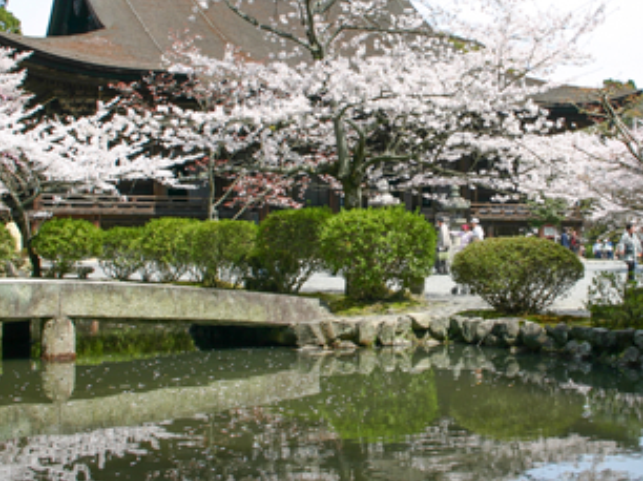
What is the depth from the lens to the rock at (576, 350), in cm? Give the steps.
Edge pixels: (564, 350), (592, 350)
Actual size across the view ≈ 34.1 cm
Size in pixels = 592 - 564 = 28 px
Focal length ≈ 770 px
Depth = focal length * actual size / size in pixels = 770 * 34.1 / 28 = 937.8 cm
